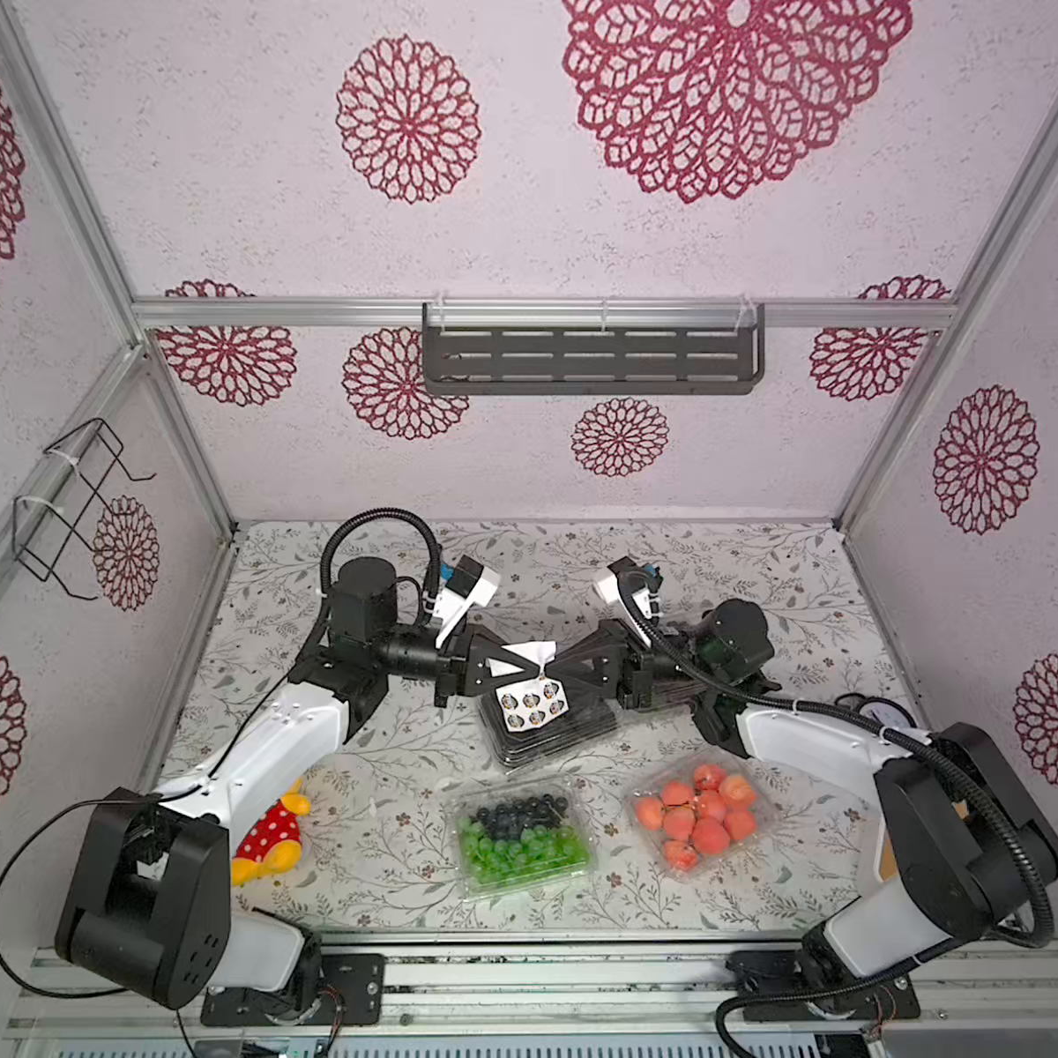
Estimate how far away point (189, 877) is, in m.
0.420
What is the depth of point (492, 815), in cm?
85.1
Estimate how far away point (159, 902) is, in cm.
42.3
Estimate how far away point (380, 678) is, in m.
0.648
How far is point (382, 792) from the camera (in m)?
0.912
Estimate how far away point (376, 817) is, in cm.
88.5
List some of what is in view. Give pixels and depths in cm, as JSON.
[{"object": "green grape blueberry clamshell box", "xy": [516, 838], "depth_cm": 82.4}]
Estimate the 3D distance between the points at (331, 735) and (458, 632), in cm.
16.6
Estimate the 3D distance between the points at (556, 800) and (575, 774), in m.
0.059
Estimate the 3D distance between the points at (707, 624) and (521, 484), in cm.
64.4
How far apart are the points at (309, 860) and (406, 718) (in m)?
0.231
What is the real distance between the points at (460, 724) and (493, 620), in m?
0.197
